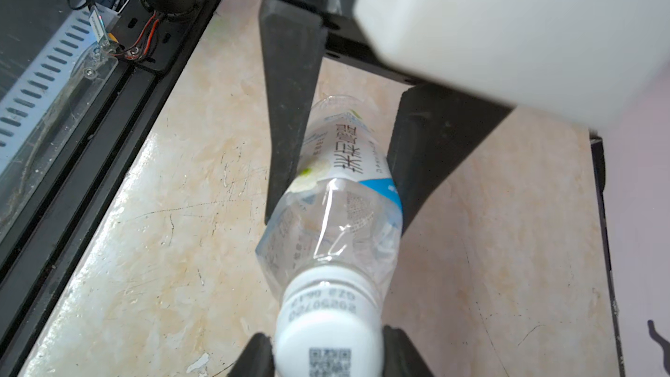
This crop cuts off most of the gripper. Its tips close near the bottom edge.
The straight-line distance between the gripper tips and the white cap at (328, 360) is 13 mm.
